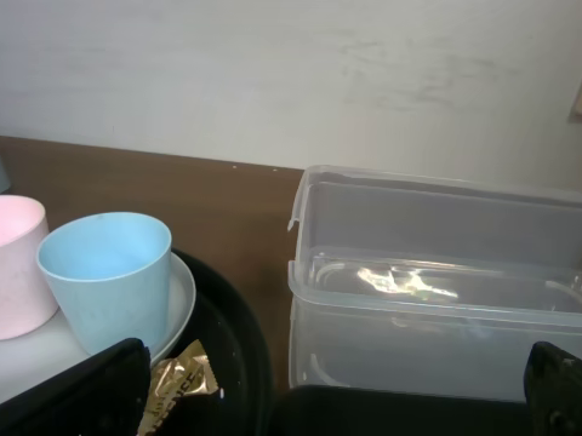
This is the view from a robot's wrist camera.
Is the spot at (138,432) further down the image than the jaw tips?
Yes.
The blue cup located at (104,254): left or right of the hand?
Left!
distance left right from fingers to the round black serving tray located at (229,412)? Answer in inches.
My estimate is 2.7 in to the left.
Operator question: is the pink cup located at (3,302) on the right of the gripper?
no
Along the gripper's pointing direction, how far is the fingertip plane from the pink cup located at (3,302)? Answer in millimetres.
136 mm along the approach axis.
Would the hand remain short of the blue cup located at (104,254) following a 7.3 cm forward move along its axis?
yes
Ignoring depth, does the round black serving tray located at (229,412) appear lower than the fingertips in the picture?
Yes.
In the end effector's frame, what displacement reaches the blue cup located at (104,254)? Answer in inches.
Measured from the fingertips in the gripper's own frame, the blue cup located at (104,254) lies 6.7 in to the left, 2.9 in down and 6.9 in forward.
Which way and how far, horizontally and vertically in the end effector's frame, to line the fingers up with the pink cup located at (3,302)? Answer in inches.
Move the gripper 8.6 in to the left and 3.4 in down.
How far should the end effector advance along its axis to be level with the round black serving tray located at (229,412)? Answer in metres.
I'd say 0.107 m.
